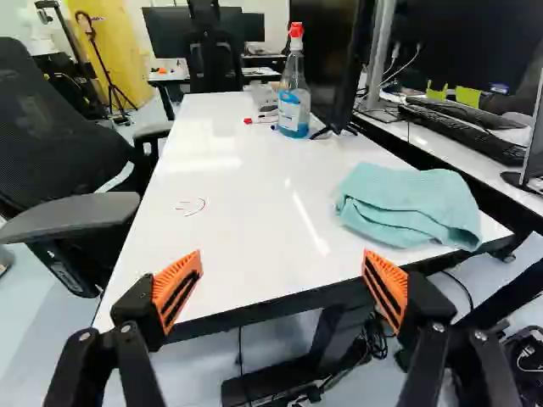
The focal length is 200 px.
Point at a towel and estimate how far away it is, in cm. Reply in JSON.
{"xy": [408, 208], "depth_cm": 31.8}
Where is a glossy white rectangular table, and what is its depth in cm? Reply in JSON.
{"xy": [246, 178], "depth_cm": 44.1}
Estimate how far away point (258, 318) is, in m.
0.24
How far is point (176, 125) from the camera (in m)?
0.70
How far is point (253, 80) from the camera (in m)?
2.09
